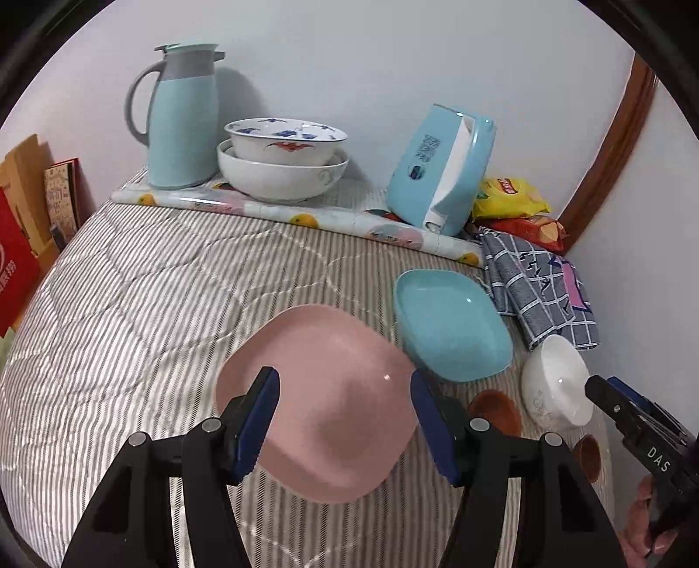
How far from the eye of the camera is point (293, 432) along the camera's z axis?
18.8 cm

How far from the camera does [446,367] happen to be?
25.5cm

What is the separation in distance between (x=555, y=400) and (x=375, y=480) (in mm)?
194

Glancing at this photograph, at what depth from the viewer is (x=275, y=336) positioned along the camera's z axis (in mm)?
215

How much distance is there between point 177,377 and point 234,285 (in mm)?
113

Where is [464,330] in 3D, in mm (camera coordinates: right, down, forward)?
(140, 32, 292)

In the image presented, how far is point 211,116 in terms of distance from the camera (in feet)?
0.963

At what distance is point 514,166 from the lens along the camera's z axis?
433mm

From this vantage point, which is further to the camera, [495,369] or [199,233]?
[199,233]

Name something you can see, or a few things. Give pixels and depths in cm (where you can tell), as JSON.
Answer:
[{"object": "blue jug", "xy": [183, 118], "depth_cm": 25.9}, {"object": "blue square plate", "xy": [451, 323], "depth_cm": 29.5}, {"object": "pink plate", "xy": [323, 407], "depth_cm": 20.5}, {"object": "white bowl", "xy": [557, 385]}, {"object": "small brown bowl", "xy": [496, 409], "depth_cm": 22.3}]

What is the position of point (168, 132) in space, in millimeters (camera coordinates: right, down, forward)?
(-254, -246, 264)

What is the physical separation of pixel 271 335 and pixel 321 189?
0.217 m

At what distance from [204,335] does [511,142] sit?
0.612 meters

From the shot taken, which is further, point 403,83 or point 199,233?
point 403,83

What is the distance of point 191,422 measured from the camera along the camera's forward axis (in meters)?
0.173

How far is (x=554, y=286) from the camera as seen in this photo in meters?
0.353

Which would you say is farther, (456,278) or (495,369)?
(456,278)

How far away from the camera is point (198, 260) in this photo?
0.272 metres
